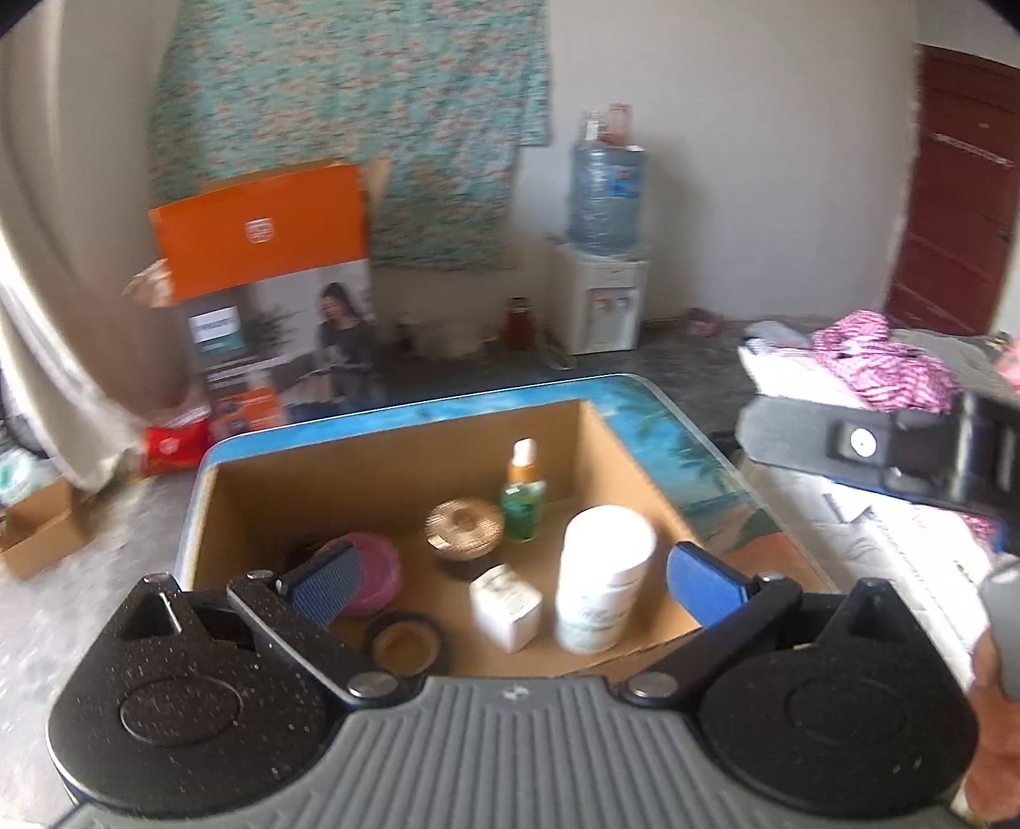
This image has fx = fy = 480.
Question: Stretching a string straight from the camera to each, which of the green dropper bottle at (523,498) or the white jar needs less string?
Answer: The white jar.

Question: Does reaching the white jar with the camera take a longer move than reaching the green dropper bottle at (523,498)?
Answer: No.

